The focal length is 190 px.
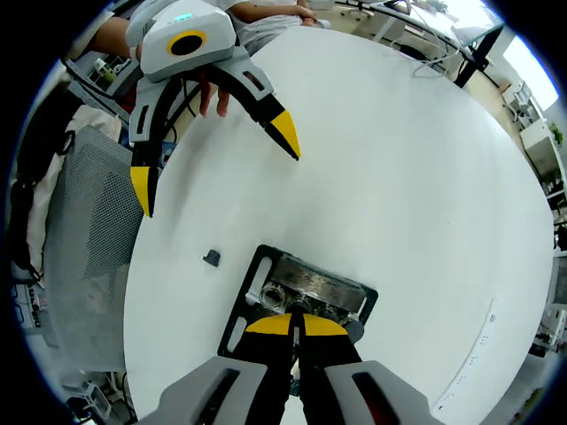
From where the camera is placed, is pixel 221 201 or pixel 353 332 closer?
pixel 353 332

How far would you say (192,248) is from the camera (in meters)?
0.203

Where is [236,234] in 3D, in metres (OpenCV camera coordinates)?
(-0.062, 0.011, 0.202)

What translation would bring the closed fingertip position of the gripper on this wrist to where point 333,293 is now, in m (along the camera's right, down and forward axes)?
(0.031, -0.004, 0.021)

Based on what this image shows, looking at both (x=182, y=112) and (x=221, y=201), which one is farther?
(x=182, y=112)

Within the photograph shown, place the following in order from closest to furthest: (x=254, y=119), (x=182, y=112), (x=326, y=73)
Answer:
(x=254, y=119)
(x=326, y=73)
(x=182, y=112)

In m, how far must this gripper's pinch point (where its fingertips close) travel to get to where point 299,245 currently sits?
0.081

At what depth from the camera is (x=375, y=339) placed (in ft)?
0.575

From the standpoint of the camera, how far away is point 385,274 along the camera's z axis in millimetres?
186

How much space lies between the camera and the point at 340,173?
0.206m

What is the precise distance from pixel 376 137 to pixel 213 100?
0.255 meters

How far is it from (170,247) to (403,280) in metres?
0.289

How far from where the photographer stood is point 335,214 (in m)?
0.199

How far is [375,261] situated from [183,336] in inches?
10.25

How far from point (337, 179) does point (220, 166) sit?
0.143 m

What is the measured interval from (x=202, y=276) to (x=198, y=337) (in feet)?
0.280

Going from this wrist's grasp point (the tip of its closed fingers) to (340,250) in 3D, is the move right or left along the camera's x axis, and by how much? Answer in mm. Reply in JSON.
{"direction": "right", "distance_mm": 48}

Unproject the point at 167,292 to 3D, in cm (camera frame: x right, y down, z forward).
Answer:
(-16.4, 9.1, 19.7)

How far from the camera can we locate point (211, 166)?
0.217 m

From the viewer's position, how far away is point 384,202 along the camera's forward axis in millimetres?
198

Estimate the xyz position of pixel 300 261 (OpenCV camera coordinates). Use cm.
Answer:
(0.8, 3.5, 17.1)

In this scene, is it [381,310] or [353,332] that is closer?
[353,332]

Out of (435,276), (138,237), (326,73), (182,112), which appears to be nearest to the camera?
(435,276)

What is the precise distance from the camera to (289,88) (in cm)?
23.0

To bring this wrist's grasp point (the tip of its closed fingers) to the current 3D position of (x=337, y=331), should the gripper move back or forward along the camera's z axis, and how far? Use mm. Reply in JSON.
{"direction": "back", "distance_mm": 43}

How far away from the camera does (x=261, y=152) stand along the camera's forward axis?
0.215 m

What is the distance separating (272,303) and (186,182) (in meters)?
0.187
